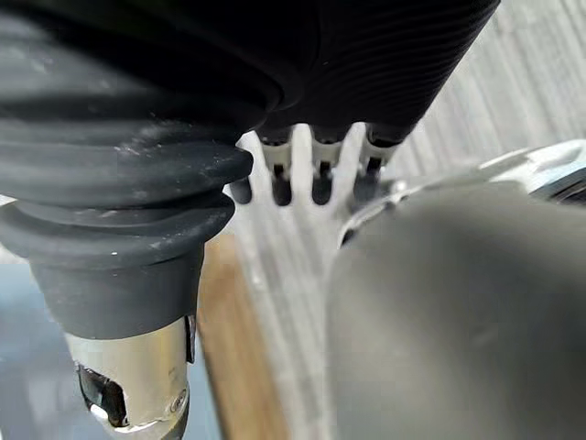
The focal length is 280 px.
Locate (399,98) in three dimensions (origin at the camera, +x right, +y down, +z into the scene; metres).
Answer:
(0.039, -0.045, 0.094)

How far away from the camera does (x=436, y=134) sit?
21.03 inches

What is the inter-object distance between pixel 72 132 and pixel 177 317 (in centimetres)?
4.9

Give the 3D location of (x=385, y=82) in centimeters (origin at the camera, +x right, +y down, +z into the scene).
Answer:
(3.1, -4.5, 8.5)

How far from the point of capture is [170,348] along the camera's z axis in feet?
0.254

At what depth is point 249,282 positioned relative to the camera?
2.084ft

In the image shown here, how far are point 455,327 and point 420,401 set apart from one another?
0.145ft

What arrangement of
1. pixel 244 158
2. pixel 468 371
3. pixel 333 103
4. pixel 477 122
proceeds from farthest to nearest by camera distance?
pixel 477 122
pixel 468 371
pixel 333 103
pixel 244 158

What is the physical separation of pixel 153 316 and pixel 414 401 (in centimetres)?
15.4

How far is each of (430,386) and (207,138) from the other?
0.541 feet

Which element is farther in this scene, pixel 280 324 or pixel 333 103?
pixel 280 324

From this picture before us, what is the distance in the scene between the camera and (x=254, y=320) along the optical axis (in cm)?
64.1

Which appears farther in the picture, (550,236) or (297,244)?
(297,244)

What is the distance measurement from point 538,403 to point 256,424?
600mm

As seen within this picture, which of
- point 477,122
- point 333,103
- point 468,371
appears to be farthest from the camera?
point 477,122

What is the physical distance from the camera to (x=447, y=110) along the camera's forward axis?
527mm

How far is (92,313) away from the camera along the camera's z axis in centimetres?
6.2

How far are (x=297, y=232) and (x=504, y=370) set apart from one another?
1.593ft

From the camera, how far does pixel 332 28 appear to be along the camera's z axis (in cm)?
6.2

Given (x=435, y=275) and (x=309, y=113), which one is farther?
(x=435, y=275)

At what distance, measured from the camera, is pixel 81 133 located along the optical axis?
4.5 cm

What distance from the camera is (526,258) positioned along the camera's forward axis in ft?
0.466

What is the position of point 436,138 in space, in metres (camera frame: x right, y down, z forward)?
(0.291, -0.178, 0.535)
